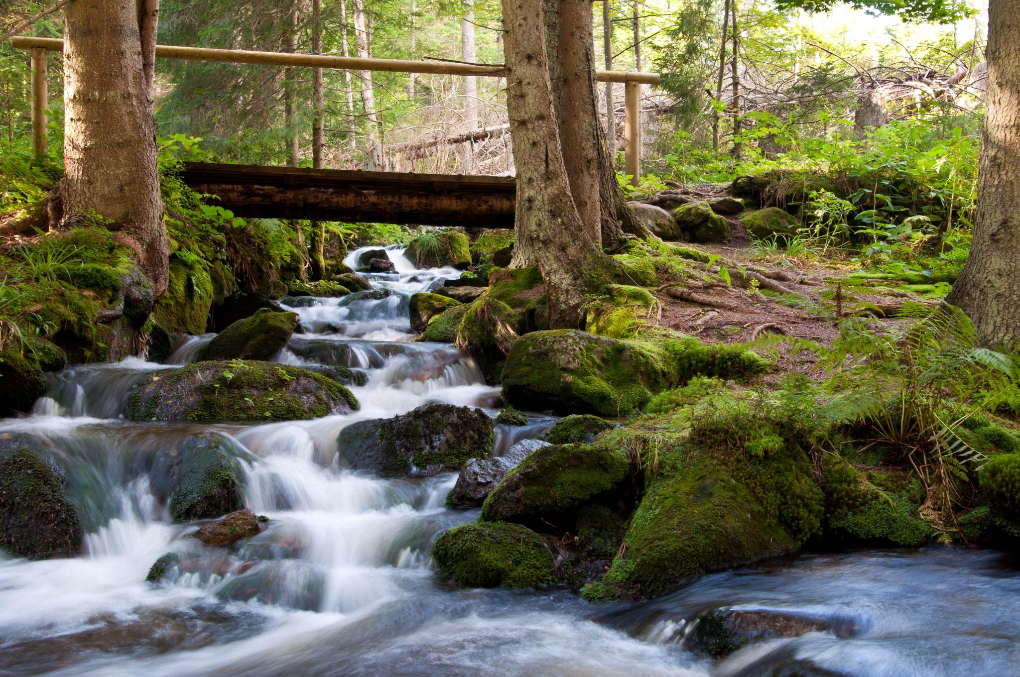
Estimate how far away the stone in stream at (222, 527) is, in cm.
463.3
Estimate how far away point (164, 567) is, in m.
4.379
